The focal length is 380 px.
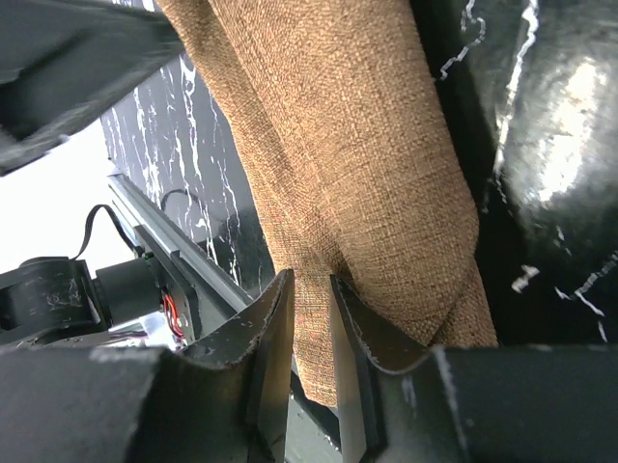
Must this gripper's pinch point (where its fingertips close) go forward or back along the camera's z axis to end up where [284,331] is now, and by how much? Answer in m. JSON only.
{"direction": "back", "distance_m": 0.031}

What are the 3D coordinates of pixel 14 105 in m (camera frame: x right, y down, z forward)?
(-0.114, -0.050, 0.143)

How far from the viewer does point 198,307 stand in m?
0.35

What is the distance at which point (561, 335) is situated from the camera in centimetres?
8.9

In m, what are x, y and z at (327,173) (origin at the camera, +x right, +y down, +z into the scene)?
(0.004, -0.018, 0.111)

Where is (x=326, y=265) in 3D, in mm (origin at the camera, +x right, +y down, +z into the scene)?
(5, 11, 140)

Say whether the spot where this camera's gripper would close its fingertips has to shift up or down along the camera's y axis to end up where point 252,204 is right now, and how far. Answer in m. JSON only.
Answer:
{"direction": "up", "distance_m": 0.037}

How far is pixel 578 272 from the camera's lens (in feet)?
0.27

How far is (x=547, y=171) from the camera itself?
82 mm

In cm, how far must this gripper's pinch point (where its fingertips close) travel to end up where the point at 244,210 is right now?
8.4

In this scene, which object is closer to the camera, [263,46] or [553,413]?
[553,413]

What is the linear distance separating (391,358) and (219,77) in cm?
12.3

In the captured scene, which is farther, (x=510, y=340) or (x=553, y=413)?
(x=510, y=340)

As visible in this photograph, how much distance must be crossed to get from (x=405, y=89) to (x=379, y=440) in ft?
0.25

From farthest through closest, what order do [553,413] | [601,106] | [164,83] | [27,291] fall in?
[27,291]
[164,83]
[601,106]
[553,413]

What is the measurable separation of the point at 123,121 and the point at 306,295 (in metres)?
0.38

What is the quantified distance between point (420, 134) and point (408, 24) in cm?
2.6

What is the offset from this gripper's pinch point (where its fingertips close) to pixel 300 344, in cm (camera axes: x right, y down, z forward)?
(-0.3, 2.6, 0.9)

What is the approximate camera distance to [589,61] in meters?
0.07

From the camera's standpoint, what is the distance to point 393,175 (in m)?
0.10

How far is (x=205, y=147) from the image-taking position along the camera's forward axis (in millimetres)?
242

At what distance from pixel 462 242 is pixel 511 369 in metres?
0.07

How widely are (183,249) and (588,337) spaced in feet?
1.08

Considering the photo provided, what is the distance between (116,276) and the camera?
381 millimetres

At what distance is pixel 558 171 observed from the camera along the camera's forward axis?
0.264 feet

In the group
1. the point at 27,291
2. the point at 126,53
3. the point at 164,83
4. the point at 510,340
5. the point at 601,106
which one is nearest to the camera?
the point at 601,106

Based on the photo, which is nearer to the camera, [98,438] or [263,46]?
[98,438]
